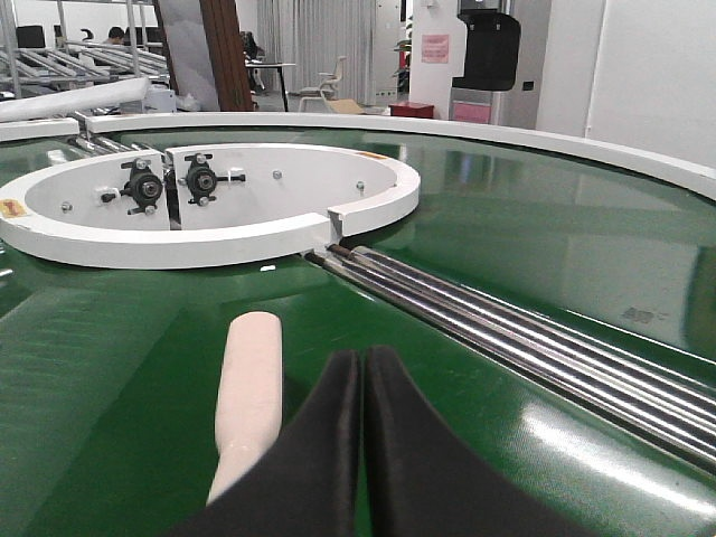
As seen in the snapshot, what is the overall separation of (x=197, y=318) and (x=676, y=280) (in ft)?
1.70

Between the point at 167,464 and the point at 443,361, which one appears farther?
the point at 443,361

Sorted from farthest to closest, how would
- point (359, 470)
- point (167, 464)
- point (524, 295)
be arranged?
1. point (524, 295)
2. point (167, 464)
3. point (359, 470)

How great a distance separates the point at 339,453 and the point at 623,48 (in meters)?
3.50

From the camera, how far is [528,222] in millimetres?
826

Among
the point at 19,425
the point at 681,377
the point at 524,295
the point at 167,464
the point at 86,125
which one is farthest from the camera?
the point at 86,125

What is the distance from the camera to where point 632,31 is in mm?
3006

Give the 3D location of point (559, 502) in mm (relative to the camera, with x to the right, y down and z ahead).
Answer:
(117, 149, 328)

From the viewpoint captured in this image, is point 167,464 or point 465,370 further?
point 465,370

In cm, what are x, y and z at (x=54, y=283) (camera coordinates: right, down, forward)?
(-32.6, 3.7, 59.4)

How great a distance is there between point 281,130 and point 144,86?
0.58m

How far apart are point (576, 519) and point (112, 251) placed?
519 millimetres

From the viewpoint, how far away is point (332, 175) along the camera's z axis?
1115 millimetres

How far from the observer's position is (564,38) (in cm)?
329.2

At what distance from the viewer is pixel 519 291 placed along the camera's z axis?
0.60 meters

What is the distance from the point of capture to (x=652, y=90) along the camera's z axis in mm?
2984

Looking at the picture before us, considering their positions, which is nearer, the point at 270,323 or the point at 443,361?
the point at 270,323

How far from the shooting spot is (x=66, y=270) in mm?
624

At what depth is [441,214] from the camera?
858 mm

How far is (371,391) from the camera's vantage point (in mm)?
99

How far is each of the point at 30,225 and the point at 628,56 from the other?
3193 millimetres

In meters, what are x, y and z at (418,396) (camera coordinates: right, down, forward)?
(0.010, 0.025, 0.093)

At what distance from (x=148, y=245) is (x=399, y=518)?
0.60 m
